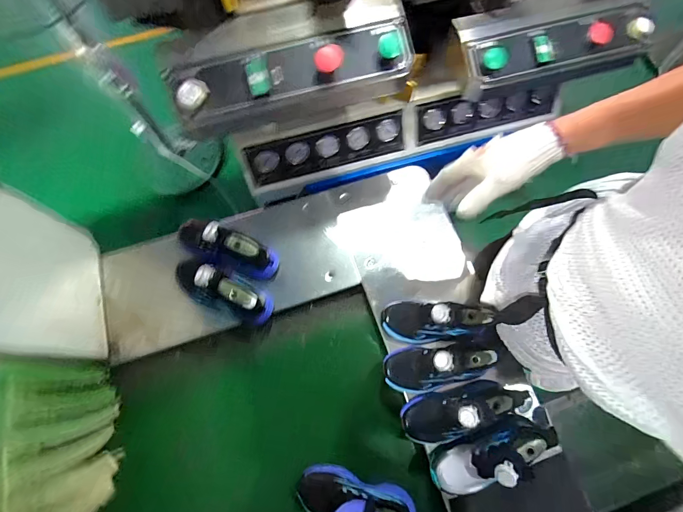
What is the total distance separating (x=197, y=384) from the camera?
0.729m

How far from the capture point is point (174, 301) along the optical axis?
756mm

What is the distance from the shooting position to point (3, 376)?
0.468 meters

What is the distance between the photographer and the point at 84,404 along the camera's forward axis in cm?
58.1

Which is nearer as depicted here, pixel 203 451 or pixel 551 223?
pixel 551 223

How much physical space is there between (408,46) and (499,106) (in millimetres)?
444

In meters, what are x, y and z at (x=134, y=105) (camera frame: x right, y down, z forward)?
(-0.776, -0.566, 1.261)

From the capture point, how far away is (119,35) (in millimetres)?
1042

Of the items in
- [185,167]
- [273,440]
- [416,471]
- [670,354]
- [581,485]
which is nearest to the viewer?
[670,354]

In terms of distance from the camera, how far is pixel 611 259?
33.2 cm

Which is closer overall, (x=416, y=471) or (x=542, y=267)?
(x=542, y=267)

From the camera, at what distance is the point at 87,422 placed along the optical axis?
57.6 centimetres

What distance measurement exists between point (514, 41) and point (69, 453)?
1077mm

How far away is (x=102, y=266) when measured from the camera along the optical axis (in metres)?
0.724

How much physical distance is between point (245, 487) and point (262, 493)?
3.7 cm

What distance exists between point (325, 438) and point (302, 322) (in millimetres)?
245

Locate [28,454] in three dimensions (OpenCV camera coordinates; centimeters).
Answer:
(-43.1, 27.4, 46.4)

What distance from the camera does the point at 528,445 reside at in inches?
20.90

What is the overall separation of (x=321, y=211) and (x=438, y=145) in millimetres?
403

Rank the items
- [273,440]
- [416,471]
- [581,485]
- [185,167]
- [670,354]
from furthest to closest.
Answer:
[185,167], [581,485], [273,440], [416,471], [670,354]

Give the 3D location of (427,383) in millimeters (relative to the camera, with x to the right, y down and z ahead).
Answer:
(157, 233, 615)

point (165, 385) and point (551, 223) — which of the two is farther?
point (165, 385)

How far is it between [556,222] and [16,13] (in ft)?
4.695
